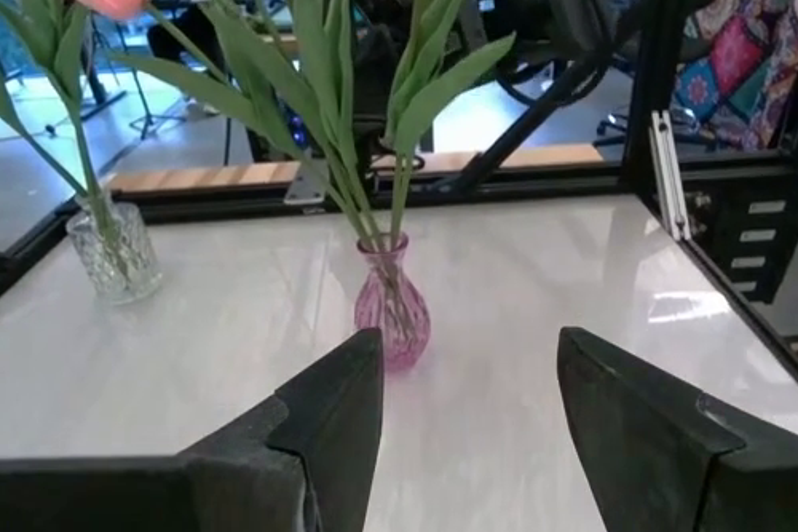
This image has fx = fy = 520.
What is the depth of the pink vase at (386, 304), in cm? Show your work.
Actual size ~ 5.3 cm
Edges: (355, 313), (421, 296)
Size in pixels = sqrt((421 - 355)**2 + (313 - 296)**2) = 68 px
Depth = focal length * actual size / size in pixels = 520 * 5.3 / 68 = 40.5 cm
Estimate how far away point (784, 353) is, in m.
0.41
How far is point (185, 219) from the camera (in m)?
0.65
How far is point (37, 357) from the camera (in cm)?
45.2
